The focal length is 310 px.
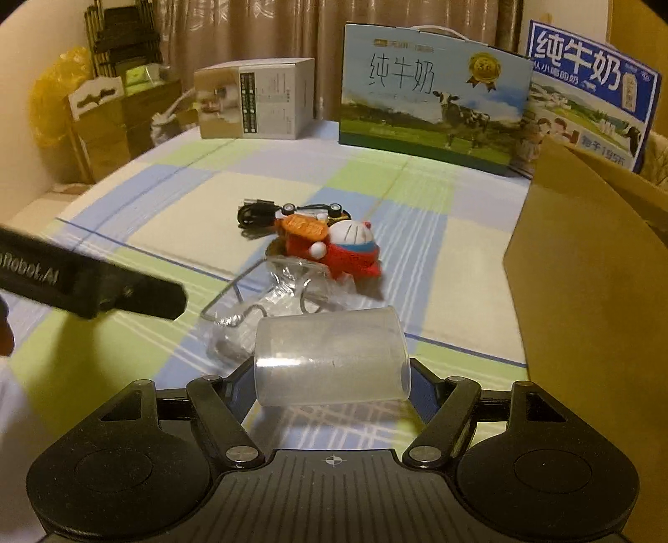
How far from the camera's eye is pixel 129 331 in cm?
18.8

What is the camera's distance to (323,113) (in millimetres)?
1218

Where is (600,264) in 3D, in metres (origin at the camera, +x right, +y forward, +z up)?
(0.129, 0.109, 0.012)

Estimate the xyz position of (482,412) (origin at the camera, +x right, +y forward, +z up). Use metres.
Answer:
(0.046, 0.083, -0.038)

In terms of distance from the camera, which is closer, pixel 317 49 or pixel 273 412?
pixel 273 412

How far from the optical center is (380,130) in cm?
41.8

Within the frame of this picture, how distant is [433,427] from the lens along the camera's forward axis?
67mm

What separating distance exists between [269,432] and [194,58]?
182.2cm

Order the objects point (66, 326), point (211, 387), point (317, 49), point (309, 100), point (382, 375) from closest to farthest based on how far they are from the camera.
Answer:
1. point (211, 387)
2. point (382, 375)
3. point (66, 326)
4. point (309, 100)
5. point (317, 49)

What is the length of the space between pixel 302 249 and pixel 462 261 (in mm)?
142

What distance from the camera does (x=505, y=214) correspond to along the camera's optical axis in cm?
32.5

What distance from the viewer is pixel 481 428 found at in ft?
0.455

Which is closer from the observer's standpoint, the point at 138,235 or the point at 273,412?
the point at 273,412

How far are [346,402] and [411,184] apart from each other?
309 millimetres

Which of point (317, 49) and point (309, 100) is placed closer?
point (309, 100)

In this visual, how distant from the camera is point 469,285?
0.235 metres

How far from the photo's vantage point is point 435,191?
35.1 cm

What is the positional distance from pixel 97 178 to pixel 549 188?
1.388 metres

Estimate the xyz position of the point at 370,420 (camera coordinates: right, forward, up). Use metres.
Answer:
(0.020, 0.156, -0.070)

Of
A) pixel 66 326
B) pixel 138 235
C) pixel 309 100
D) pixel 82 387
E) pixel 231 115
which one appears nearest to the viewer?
pixel 82 387

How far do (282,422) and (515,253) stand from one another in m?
0.218

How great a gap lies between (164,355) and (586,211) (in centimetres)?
26.4

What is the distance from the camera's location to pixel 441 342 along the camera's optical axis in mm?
195
